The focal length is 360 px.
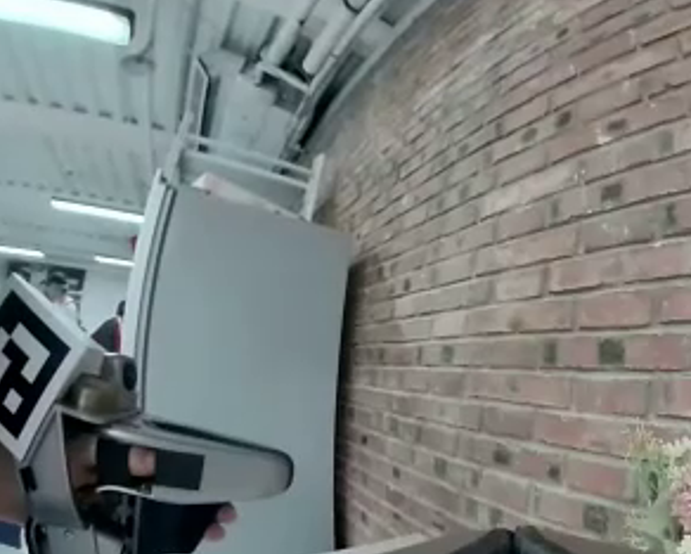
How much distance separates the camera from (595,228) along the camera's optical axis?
0.45 m

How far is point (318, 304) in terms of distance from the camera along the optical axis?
42.88 inches

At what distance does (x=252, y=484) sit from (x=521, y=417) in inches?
17.84

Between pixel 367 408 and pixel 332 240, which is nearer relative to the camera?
pixel 367 408

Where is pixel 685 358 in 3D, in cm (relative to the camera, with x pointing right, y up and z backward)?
(37.7, -8.2, -27.6)

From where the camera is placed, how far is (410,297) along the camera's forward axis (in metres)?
0.90

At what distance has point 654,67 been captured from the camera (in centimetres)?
40.6

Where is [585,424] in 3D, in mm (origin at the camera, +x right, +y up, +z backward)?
(310, -198, -379)

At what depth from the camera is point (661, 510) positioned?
16.5cm

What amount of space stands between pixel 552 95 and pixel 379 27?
4.657ft

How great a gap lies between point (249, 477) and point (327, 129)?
2.25 meters

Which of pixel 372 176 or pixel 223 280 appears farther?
pixel 372 176

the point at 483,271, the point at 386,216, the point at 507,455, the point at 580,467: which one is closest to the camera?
the point at 580,467

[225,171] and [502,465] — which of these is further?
[225,171]

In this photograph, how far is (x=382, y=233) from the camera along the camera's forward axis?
3.743ft

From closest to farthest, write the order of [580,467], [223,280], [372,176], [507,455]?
1. [580,467]
2. [507,455]
3. [223,280]
4. [372,176]

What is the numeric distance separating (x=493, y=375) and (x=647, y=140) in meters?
0.46

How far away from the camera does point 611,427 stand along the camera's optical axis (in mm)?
342

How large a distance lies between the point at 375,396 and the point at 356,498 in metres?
0.34

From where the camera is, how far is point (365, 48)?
1876 millimetres

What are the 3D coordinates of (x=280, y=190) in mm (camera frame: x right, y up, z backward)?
(-306, 394, -1795)

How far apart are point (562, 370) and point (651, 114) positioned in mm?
423

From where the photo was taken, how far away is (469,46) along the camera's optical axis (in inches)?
37.83
